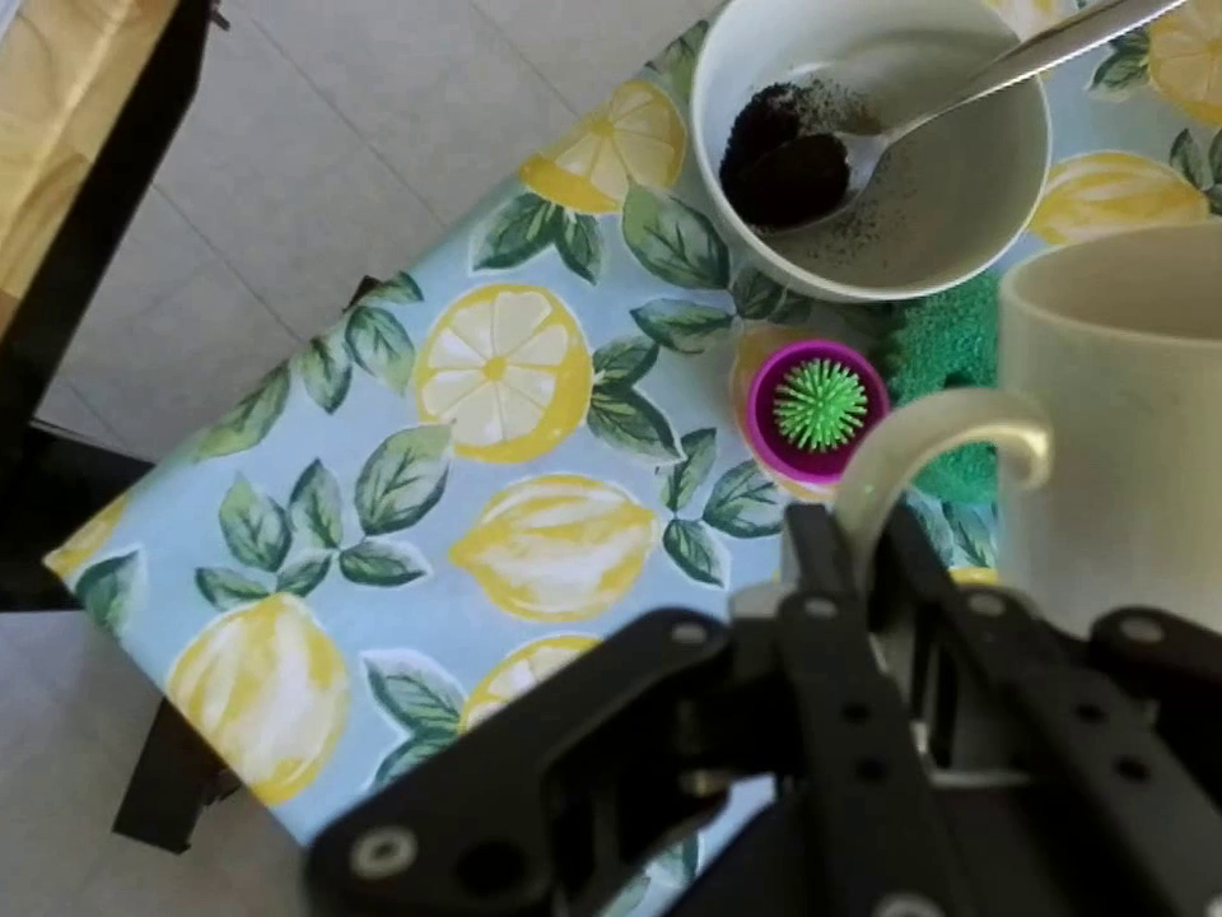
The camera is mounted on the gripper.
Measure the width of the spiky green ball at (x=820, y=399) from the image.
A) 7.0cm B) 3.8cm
B) 3.8cm
